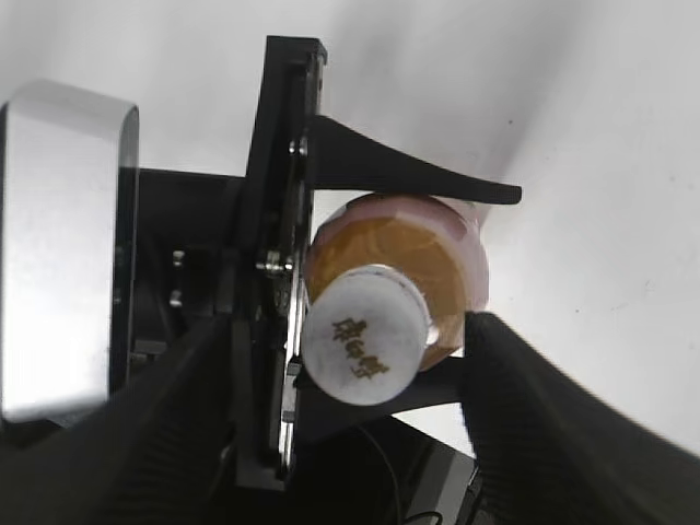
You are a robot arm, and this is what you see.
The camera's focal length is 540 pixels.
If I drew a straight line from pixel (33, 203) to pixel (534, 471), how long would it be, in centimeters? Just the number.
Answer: 10.3
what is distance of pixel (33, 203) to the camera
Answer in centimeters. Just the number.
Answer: 10.8
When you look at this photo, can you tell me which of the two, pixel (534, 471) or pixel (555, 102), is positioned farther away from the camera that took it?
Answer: pixel (555, 102)
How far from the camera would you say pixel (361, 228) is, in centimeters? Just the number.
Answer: 16.4
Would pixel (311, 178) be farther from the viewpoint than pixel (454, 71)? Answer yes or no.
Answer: no
